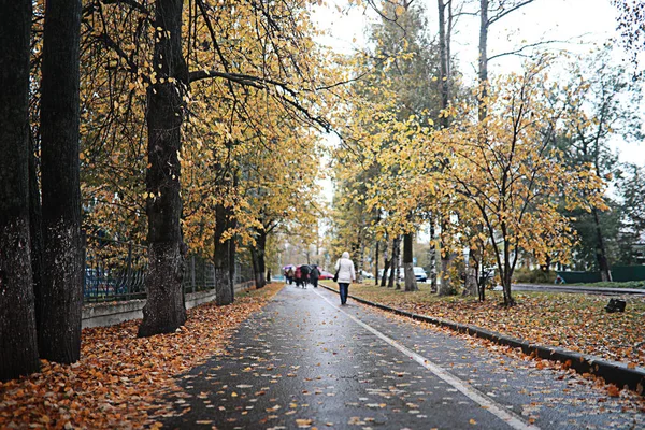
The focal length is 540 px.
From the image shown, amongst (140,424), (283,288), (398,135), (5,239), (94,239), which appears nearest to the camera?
(140,424)

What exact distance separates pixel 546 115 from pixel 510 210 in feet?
8.82

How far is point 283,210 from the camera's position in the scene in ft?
70.9

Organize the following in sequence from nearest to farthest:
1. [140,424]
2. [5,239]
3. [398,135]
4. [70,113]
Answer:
[140,424]
[5,239]
[70,113]
[398,135]

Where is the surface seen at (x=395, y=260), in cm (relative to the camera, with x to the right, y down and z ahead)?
(483, 304, 3628)

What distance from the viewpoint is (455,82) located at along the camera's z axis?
2400 cm

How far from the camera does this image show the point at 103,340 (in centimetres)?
1030

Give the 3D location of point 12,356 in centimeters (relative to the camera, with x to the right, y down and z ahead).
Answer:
(-333, 152, 585)

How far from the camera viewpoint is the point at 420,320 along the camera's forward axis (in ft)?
46.7

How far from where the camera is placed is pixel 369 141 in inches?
452

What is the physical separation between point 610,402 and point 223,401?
12.7 ft

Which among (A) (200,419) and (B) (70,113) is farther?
(B) (70,113)

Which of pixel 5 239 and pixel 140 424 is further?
pixel 5 239

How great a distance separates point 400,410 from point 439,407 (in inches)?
15.1

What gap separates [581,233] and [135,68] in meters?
38.1

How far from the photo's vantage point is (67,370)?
257 inches

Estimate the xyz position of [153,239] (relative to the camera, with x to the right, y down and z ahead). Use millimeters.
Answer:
(-3384, 483, 10883)

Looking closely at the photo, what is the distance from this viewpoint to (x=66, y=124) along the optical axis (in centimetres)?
693

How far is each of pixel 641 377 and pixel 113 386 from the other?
578 centimetres

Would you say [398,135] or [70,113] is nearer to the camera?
[70,113]

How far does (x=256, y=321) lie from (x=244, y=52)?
23.5 feet

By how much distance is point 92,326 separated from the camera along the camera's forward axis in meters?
11.9

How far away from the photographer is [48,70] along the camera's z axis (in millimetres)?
6934
